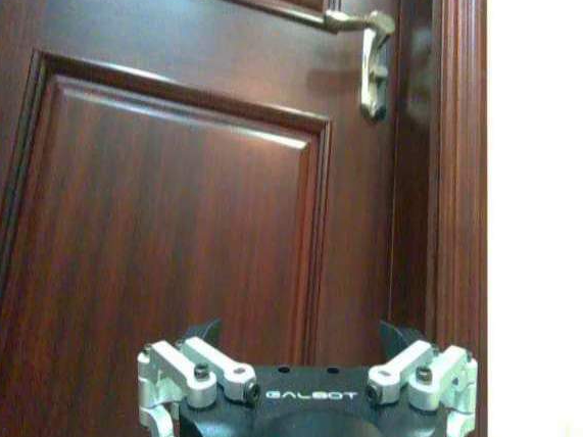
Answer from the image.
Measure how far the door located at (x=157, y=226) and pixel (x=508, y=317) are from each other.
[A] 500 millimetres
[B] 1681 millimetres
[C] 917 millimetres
A
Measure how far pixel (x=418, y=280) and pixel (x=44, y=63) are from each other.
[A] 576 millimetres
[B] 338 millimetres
A
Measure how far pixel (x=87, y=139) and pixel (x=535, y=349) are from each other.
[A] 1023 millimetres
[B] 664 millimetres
B
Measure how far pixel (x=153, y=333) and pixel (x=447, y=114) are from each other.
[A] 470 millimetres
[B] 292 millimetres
A
